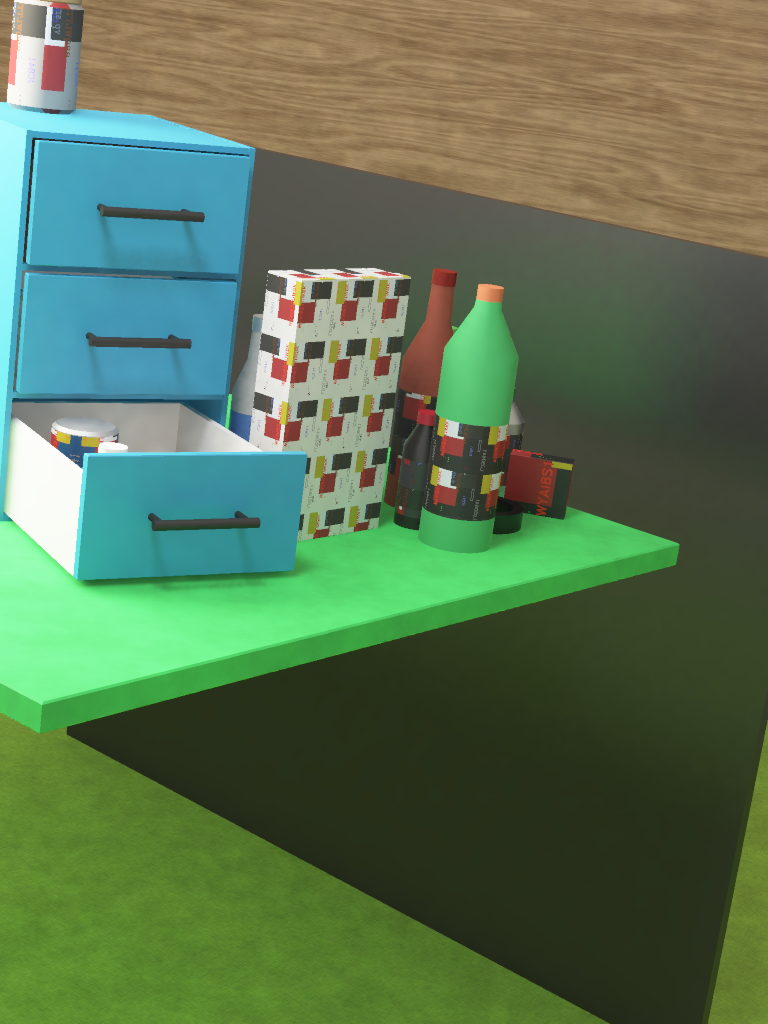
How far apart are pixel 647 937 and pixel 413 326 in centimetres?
102.2

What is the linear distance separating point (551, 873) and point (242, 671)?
1296 mm

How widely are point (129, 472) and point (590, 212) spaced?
11.139ft

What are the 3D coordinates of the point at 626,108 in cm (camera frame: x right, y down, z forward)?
(64.8, -107.9, 500.8)

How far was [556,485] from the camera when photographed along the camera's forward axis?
7.889 ft

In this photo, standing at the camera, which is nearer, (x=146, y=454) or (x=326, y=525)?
(x=146, y=454)

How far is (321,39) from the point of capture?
17.471 ft

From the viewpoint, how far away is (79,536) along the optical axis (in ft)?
6.237

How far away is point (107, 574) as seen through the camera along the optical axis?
192.5cm

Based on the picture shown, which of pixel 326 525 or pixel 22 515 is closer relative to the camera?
pixel 22 515

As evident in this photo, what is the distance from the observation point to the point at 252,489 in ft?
6.490

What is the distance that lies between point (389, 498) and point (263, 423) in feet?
0.983

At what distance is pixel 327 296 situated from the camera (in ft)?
6.862

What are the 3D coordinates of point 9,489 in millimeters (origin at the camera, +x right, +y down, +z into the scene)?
(-418, -25, 2092)

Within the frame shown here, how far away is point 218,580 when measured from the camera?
6.547ft

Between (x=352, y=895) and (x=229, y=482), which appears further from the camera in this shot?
(x=352, y=895)

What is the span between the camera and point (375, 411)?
220.5 cm
